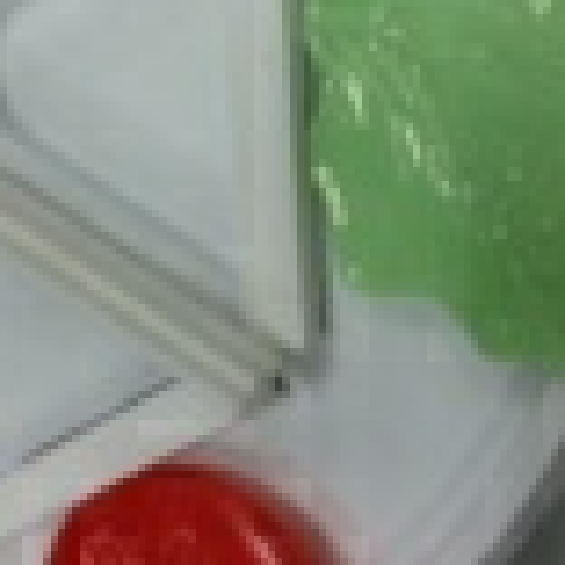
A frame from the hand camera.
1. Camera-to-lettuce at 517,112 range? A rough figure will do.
approximately 15 centimetres
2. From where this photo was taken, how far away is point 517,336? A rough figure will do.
approximately 16 centimetres
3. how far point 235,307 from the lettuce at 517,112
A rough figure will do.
approximately 6 centimetres
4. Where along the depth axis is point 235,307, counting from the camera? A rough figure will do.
approximately 18 centimetres
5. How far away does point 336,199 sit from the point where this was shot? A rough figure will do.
approximately 17 centimetres
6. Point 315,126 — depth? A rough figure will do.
approximately 17 centimetres
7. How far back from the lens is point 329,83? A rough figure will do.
approximately 16 centimetres
